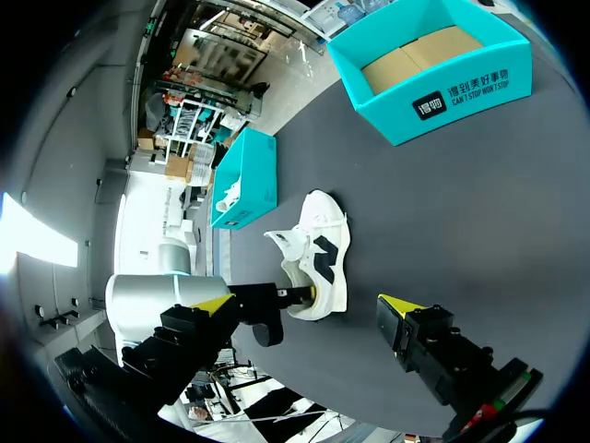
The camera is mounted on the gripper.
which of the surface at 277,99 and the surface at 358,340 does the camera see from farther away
surface at 277,99
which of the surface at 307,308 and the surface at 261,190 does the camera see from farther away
surface at 261,190
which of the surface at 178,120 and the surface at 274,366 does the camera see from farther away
surface at 178,120
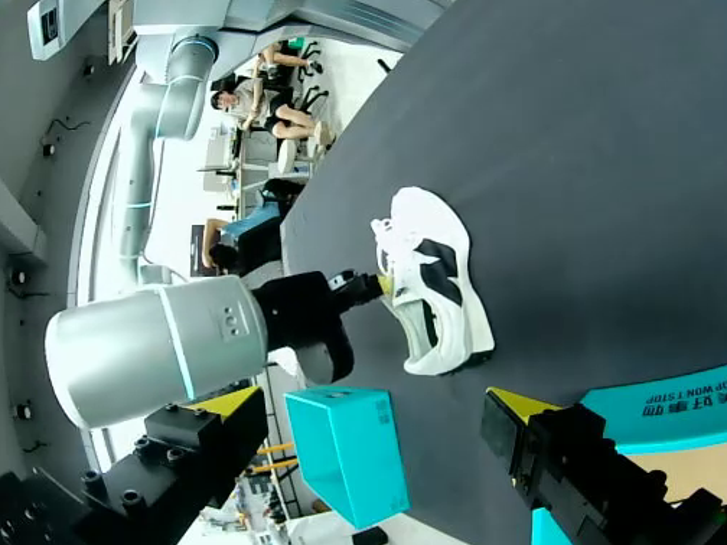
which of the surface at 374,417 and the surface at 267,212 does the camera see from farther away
surface at 267,212
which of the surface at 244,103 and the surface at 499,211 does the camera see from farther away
surface at 244,103
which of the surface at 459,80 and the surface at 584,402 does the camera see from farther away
surface at 459,80
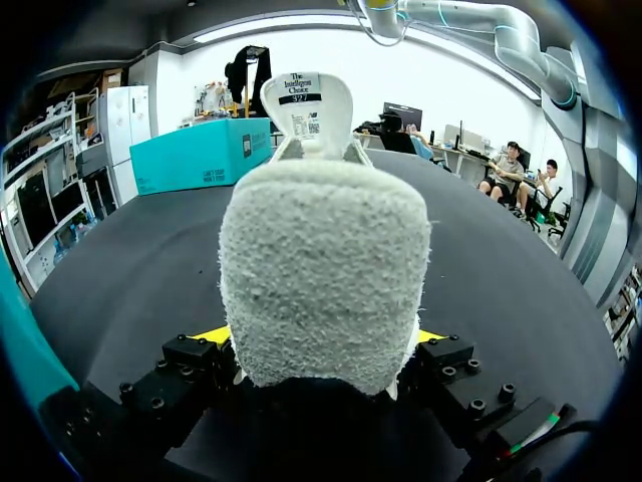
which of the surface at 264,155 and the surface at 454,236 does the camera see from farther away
surface at 264,155
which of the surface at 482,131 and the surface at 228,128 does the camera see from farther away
surface at 482,131
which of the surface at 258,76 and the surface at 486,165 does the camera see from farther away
surface at 486,165
